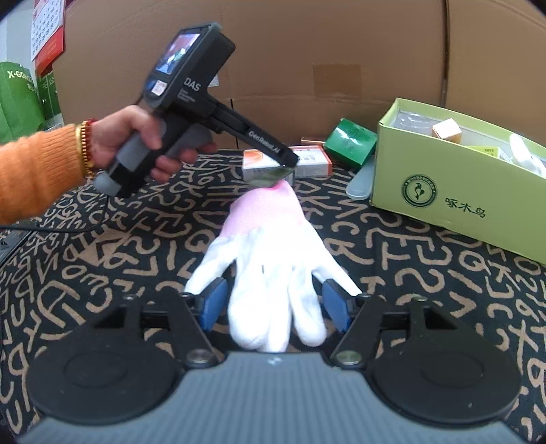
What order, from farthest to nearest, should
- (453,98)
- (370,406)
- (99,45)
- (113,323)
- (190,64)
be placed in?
(99,45), (453,98), (190,64), (113,323), (370,406)

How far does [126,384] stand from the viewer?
42 millimetres

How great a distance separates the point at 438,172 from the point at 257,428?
201mm

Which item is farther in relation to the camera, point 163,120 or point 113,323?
point 163,120

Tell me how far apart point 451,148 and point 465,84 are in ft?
0.651

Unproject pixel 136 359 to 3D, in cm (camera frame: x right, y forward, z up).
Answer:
(-3.6, 5.2, -3.3)

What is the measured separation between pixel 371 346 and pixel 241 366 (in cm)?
3.6

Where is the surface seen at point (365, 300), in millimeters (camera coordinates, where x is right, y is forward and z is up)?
(35, 93, -27)

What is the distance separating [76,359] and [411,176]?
22.6 centimetres

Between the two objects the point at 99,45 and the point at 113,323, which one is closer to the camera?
the point at 113,323

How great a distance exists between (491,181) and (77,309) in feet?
1.172

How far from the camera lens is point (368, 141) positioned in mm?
318

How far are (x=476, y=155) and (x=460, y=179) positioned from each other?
0.081ft

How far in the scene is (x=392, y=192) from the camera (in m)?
0.200

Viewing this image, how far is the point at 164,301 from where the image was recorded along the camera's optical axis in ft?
0.287

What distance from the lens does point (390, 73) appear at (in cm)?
27.7

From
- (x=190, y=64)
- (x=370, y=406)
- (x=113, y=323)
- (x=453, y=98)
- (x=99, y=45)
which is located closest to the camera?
(x=370, y=406)

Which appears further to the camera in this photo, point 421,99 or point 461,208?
point 421,99

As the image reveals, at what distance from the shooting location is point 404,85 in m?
0.278

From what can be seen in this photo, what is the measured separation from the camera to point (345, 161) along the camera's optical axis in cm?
32.9

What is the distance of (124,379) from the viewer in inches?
1.73

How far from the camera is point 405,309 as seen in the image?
83mm

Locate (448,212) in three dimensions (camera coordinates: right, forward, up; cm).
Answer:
(14.6, 18.0, 1.5)
